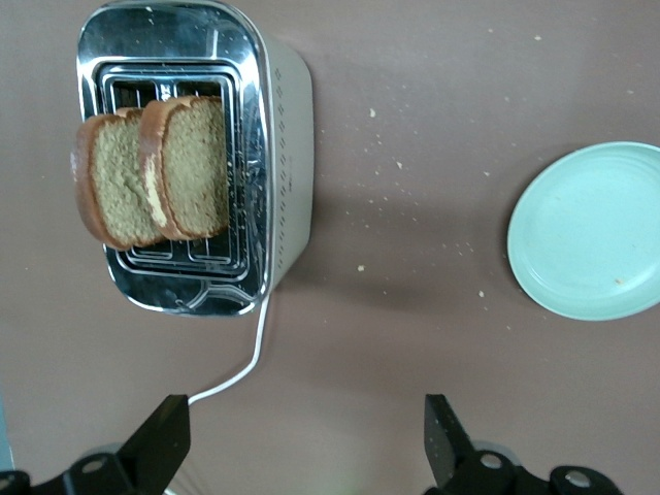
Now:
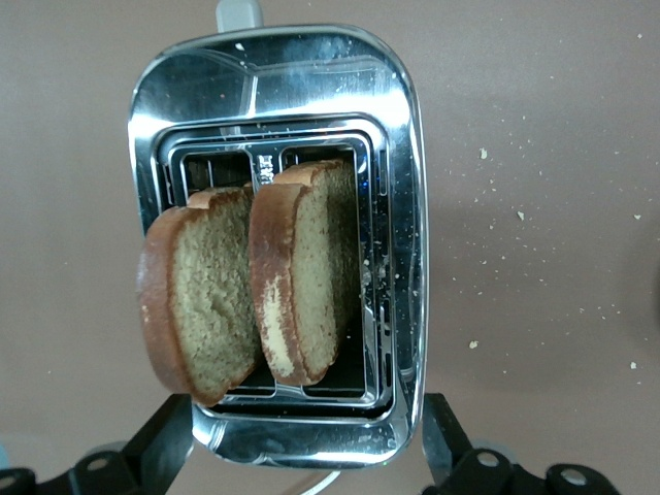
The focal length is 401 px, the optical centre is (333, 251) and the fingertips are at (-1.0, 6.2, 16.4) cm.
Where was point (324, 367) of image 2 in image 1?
[197, 232]
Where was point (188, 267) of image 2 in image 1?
[106, 151]
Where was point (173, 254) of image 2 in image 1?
[94, 139]
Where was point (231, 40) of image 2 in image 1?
[143, 4]
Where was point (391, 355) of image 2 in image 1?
[246, 232]
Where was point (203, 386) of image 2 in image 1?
[114, 233]
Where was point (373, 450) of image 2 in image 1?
[236, 301]
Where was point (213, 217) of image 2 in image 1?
[130, 124]
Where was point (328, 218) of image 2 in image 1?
[210, 134]
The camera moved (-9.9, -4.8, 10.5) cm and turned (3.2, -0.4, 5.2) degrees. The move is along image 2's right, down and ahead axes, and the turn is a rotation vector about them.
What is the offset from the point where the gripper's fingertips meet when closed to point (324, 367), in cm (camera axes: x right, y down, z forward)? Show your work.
Match in image 1: (197, 232)
Lens distortion: small
With the camera's turn undone = (197, 232) rotated by (-3.2, 0.4, -5.2) degrees = (200, 267)
Parallax in x = 200 - 324 = -124 px
Pixels from centre = 200 - 333 = -133 px
Depth = (focal length * move right - pixels from centre * move ahead) / parallax = (401 * (-9.9) - (-133) * 10.5) / (-124) = (-3969.9 - (-1396.5)) / (-124) = -2573.4 / (-124) = 20.8 cm
Right of the camera = (x - centre x) * depth / focal length = (324 - 333) * 20.8 / 401 = -0.5 cm
Down from the camera = (y - centre y) * depth / focal length = (367 - 251) * 20.8 / 401 = 6.0 cm
Offset = (right, down, depth) - fingertips = (-0.5, 6.0, 20.8) - (-1.0, 6.2, 16.4) = (0.5, -0.2, 4.4) cm
Between the fingers? no
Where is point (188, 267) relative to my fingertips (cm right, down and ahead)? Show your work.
Match in image 1: (106, 151)
Lens distortion: small
With the camera's turn undone = (106, 151) rotated by (-3.2, 0.4, -5.2) degrees = (105, 195)
Parallax in x = 105 - 188 = -83 px
Pixels from centre = 105 - 333 = -228 px
Depth = (focal length * move right - pixels from centre * move ahead) / parallax = (401 * (-9.9) - (-228) * 10.5) / (-83) = (-3969.9 - (-2394)) / (-83) = -1575.9 / (-83) = 19.0 cm
Right of the camera = (x - centre x) * depth / focal length = (188 - 333) * 19.0 / 401 = -6.9 cm
Down from the camera = (y - centre y) * depth / focal length = (267 - 251) * 19.0 / 401 = 0.8 cm
Offset = (right, down, depth) - fingertips = (-6.9, 0.8, 19.0) - (-1.0, 6.2, 16.4) = (-5.9, -5.4, 2.6) cm
Between the fingers? no
